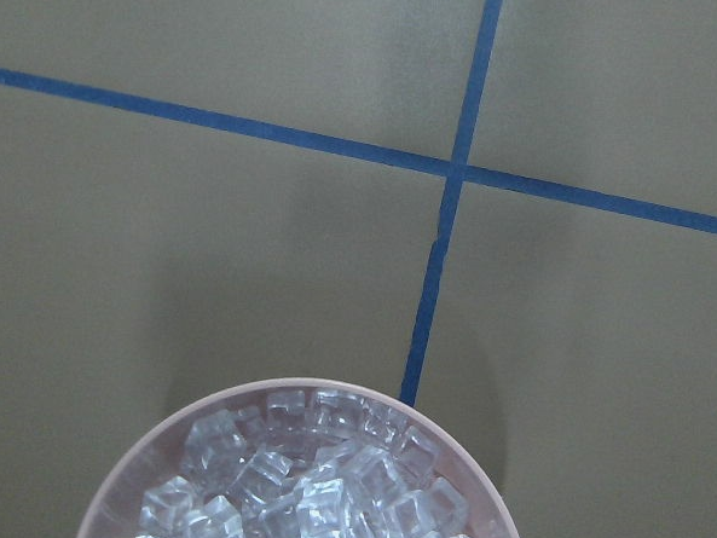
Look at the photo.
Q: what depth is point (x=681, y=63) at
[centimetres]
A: 33.6
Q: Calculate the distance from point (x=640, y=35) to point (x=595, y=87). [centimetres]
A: 4.3
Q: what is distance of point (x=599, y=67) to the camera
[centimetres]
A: 33.8
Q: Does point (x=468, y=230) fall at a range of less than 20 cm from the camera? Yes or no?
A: no
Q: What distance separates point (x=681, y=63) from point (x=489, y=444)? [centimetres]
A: 25.9
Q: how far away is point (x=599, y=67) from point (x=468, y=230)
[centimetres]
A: 12.8
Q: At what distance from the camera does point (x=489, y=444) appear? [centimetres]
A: 33.6
